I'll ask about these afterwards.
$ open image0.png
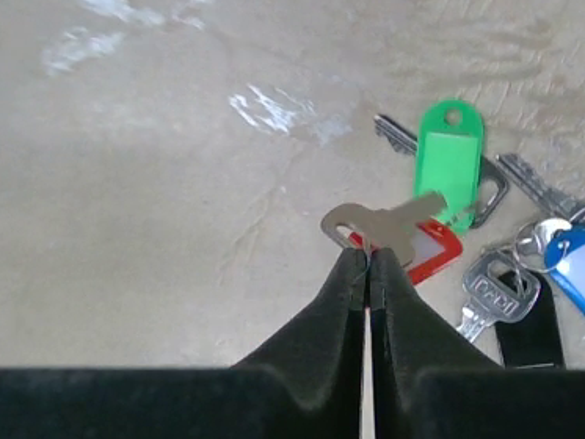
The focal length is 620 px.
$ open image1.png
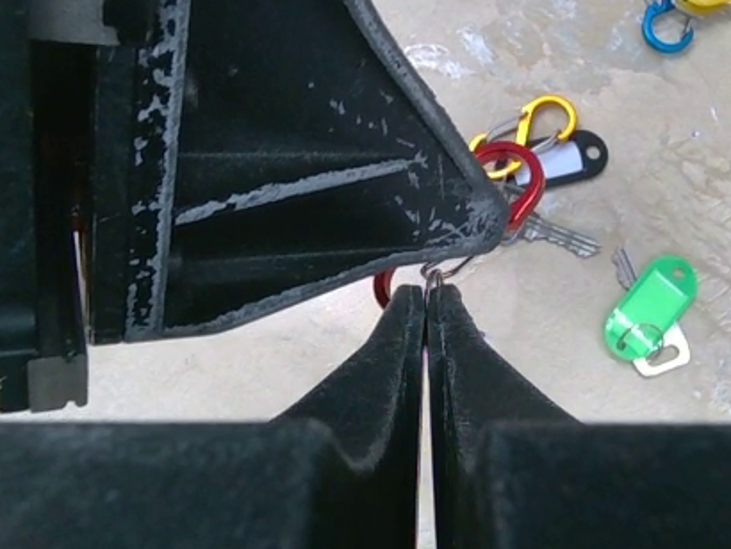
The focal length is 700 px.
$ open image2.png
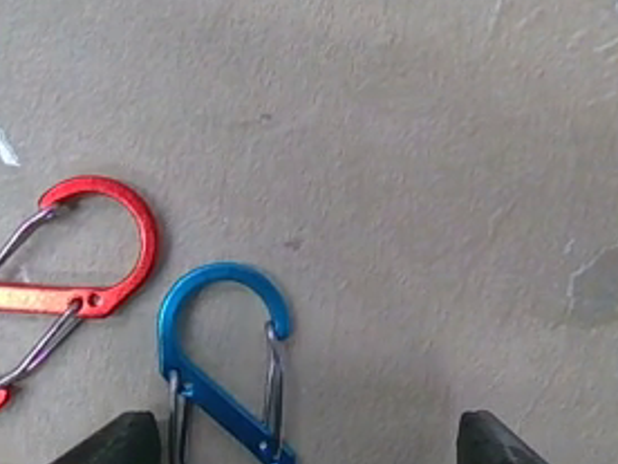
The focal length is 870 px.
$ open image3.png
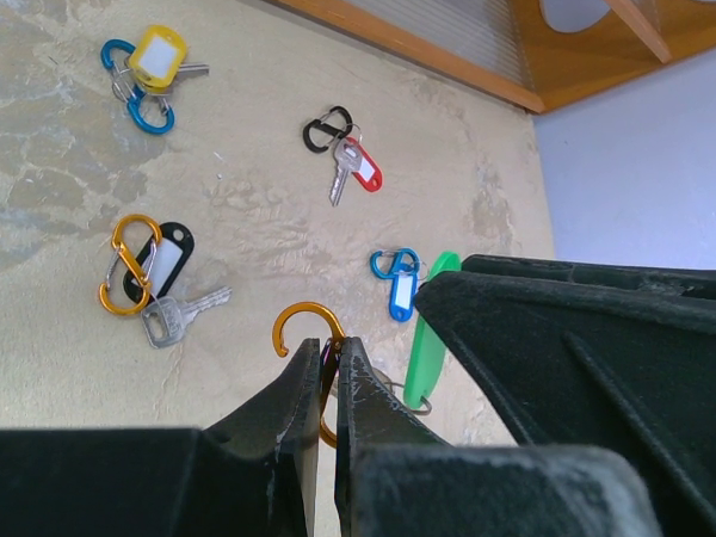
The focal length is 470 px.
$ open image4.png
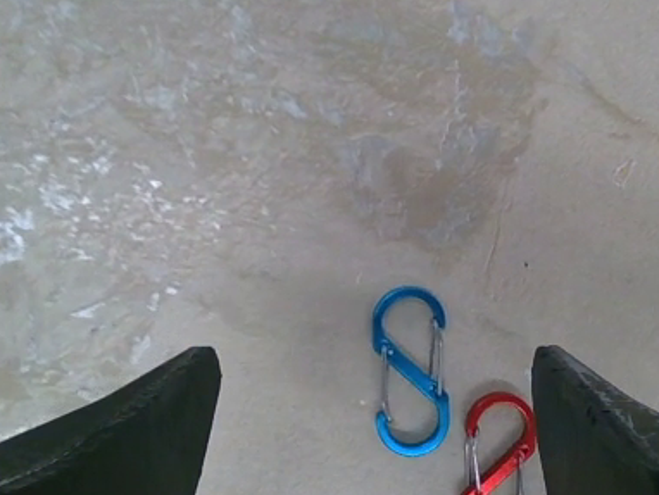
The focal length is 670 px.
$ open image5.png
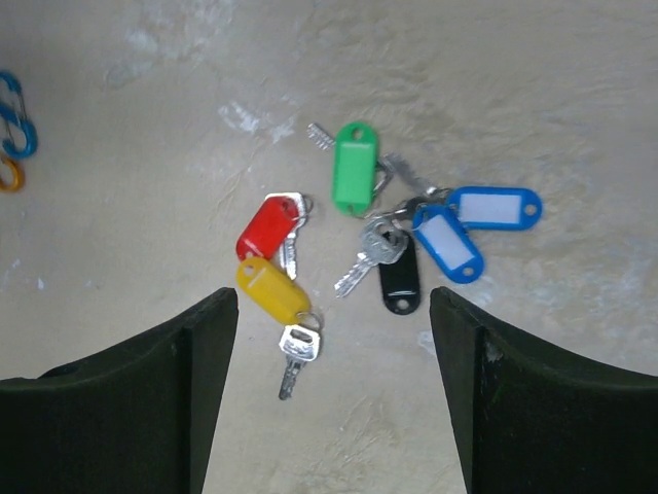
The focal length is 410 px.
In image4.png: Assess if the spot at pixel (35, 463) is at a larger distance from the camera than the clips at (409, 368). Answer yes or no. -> no
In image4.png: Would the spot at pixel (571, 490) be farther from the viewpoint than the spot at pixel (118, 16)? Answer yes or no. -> no
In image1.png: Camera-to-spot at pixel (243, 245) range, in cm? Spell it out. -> twelve centimetres
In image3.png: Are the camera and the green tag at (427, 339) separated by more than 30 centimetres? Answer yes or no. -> no
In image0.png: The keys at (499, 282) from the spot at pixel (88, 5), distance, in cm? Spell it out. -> eighteen centimetres
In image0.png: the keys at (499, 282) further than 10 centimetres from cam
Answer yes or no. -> yes
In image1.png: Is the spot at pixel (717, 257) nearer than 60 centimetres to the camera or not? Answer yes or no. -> yes
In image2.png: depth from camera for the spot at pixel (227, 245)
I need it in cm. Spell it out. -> fifteen centimetres
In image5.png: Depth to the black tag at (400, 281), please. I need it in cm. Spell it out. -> twenty-three centimetres
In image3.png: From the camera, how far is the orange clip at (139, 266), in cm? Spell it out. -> twenty-three centimetres
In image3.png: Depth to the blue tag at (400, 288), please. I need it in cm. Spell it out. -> thirty-seven centimetres
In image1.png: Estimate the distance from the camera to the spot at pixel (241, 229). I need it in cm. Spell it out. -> twelve centimetres
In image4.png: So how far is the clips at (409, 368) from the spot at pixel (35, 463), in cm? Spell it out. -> thirteen centimetres
